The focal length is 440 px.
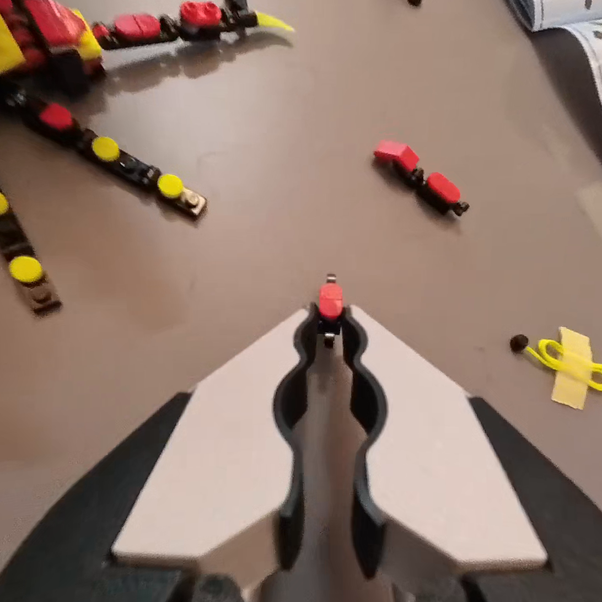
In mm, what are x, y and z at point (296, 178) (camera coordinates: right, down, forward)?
(-1, -47, 184)

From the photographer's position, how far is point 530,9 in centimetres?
24.3

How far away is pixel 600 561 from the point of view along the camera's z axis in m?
0.057

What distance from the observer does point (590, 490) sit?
16.5 centimetres

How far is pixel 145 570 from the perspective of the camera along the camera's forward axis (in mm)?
60

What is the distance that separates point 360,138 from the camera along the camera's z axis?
0.199 metres

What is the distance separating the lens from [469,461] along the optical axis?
7.4 centimetres

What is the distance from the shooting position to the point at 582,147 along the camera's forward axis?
0.229m

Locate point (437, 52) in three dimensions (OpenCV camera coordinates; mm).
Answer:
(67, -119, 226)

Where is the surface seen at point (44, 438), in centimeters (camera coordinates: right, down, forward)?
(-7.5, 4.2, 13.4)

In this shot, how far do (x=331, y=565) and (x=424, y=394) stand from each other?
82mm

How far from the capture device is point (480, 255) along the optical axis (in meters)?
0.192

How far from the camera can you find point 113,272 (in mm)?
156

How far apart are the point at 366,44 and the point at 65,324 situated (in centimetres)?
17.8
